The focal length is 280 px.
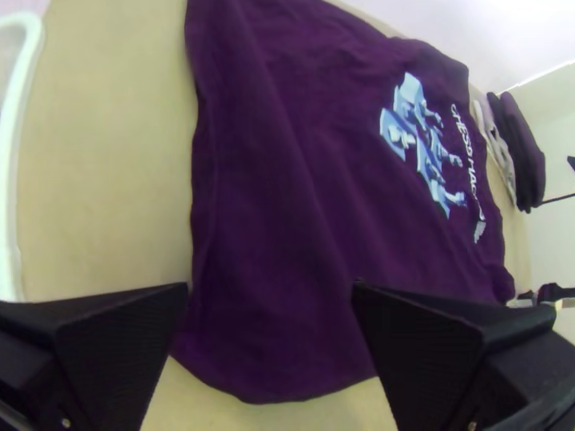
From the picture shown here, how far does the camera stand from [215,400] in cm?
16.5

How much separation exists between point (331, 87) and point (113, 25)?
0.749 ft

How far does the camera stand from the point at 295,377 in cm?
18.5

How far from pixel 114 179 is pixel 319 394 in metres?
0.235

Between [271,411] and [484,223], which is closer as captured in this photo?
[271,411]

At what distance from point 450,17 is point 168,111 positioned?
0.776 metres

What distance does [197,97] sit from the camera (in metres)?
0.199

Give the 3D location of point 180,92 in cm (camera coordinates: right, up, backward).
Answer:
(-8.5, 10.1, -19.6)

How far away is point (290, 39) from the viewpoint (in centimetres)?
25.2

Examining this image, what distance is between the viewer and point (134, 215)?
165 mm

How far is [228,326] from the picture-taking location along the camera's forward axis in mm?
176

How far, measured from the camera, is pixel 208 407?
16.1 cm

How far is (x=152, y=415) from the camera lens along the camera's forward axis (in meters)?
0.139

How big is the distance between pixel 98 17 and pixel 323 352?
0.364 meters

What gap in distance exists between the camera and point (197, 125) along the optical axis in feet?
0.635

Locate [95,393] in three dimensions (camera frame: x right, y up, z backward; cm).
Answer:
(-4.5, -4.3, -4.3)

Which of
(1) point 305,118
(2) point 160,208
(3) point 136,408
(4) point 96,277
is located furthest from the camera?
(1) point 305,118

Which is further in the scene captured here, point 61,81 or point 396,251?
point 396,251

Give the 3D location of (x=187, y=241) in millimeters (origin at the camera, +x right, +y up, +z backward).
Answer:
(-69, -18, -180)

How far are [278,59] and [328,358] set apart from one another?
0.270 meters

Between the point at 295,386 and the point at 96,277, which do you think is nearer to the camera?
the point at 96,277

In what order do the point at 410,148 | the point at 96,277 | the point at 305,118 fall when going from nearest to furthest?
the point at 96,277, the point at 305,118, the point at 410,148

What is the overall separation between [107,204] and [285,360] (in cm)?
16.8
